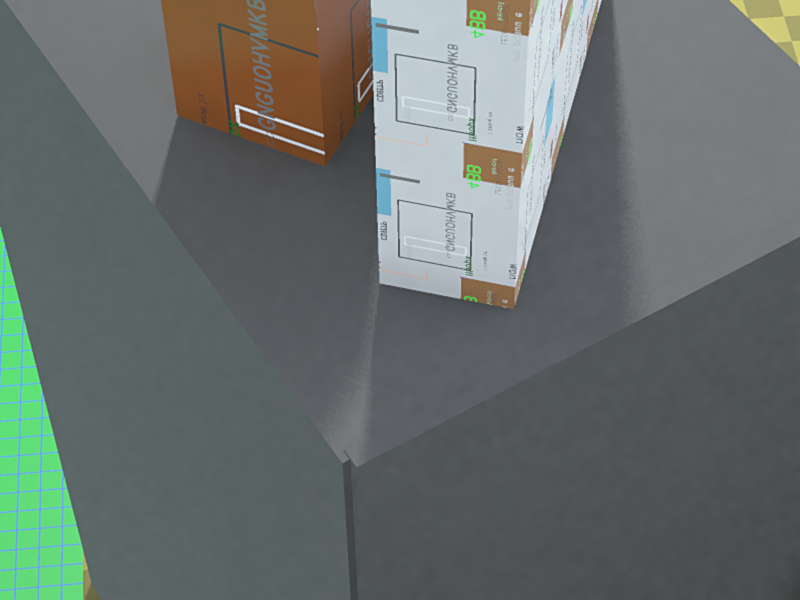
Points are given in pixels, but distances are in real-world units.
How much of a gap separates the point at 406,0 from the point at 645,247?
0.186 m

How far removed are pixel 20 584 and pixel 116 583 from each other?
928 millimetres

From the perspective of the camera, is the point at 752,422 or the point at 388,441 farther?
the point at 752,422

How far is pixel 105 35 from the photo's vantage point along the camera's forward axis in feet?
2.960

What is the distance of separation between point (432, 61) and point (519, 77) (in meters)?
0.031

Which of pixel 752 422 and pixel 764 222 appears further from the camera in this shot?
pixel 752 422

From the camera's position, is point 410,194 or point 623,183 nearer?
point 410,194

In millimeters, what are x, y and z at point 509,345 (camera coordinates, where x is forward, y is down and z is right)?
(789, 18, 43)

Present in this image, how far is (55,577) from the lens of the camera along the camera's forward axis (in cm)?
228.7

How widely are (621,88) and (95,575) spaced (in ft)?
2.408

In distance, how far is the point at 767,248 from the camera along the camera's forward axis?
32.21 inches

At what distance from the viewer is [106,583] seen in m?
1.435

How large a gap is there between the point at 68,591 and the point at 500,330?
157.2 centimetres

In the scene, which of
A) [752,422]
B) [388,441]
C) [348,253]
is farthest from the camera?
[752,422]

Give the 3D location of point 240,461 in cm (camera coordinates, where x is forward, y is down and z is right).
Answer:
(90.1, 7.3, -7.2)

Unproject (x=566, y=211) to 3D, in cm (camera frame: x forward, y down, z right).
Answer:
(83.3, -3.7, 7.0)

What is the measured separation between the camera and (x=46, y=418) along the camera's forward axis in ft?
7.963

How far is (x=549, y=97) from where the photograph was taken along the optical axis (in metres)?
0.780

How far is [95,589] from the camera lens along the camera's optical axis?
59.03 inches

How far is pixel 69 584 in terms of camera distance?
2.281m

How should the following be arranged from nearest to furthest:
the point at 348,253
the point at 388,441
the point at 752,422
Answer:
1. the point at 388,441
2. the point at 348,253
3. the point at 752,422

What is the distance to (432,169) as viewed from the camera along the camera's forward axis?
2.452 feet

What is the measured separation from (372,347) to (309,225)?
69 millimetres
